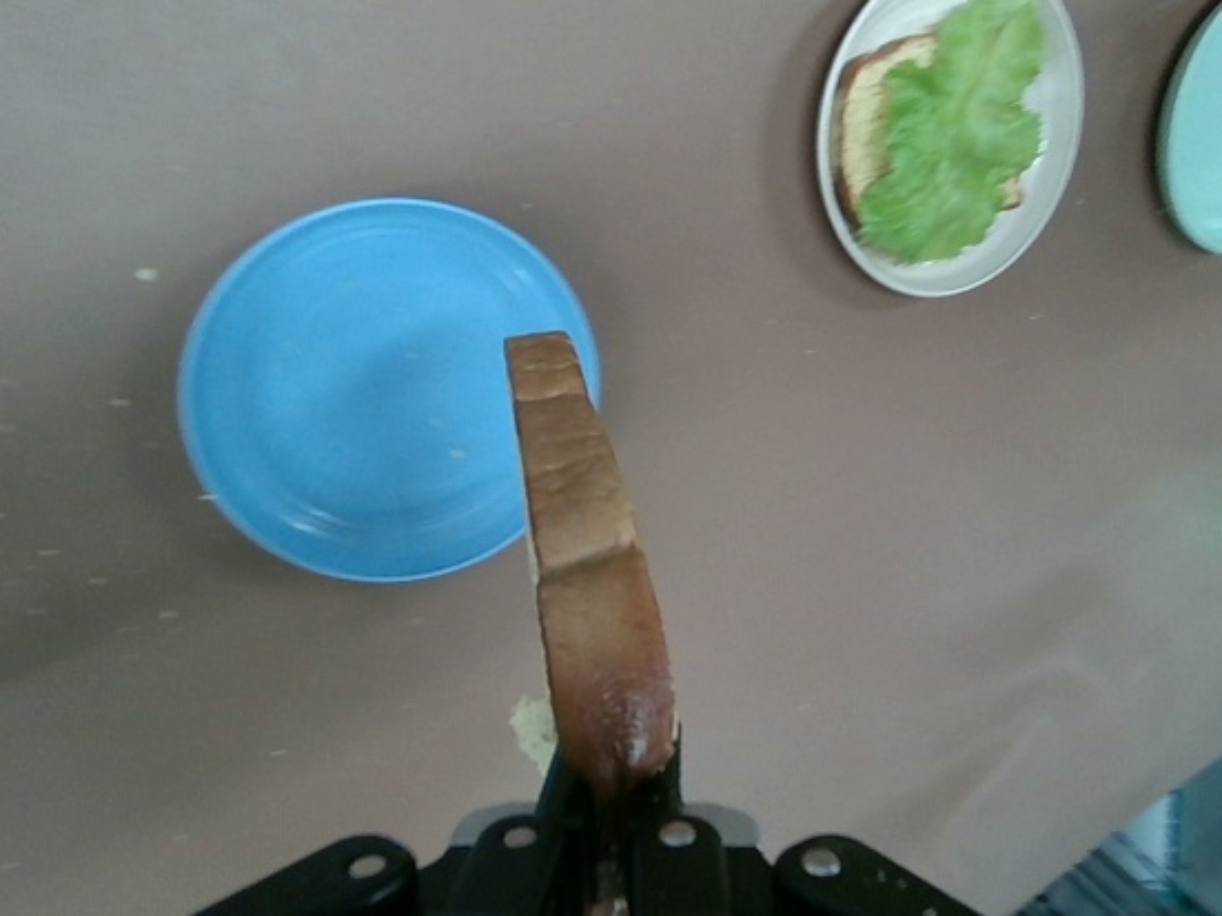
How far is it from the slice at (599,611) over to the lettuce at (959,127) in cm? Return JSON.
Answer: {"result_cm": 45.0}
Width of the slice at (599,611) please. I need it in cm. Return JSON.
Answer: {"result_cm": 1.8}
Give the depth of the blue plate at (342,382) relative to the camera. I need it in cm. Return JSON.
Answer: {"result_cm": 42.9}
